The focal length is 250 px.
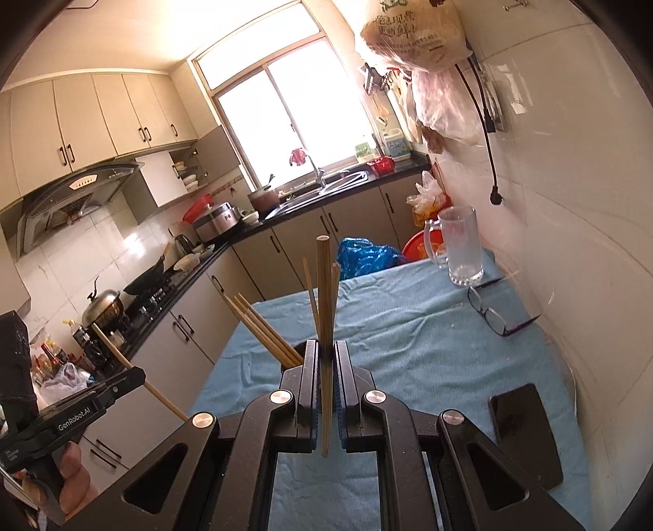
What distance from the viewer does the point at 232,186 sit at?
6.600 feet

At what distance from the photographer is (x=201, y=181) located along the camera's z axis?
77.85 inches

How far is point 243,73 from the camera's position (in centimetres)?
150.9

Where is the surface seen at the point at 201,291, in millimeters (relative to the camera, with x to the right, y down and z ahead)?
(-707, 53, 1343)

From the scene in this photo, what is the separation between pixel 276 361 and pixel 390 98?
1685 mm

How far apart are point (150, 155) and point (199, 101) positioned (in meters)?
0.75

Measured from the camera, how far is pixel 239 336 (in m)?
0.66

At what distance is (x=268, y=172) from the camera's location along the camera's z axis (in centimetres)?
202.0

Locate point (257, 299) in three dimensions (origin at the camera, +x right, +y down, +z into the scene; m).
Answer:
(-0.495, 0.131, 1.868)

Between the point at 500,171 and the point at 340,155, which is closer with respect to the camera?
the point at 500,171

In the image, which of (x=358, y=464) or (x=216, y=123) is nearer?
(x=358, y=464)

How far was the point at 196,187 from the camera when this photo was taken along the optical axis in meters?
1.88

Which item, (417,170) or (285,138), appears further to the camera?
(285,138)

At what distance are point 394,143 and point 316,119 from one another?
66.4 centimetres

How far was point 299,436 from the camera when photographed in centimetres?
6.5

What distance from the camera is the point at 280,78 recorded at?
1.54m

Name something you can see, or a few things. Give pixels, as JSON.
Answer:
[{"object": "dark cup", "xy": [300, 351]}]

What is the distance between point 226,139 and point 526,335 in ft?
7.50
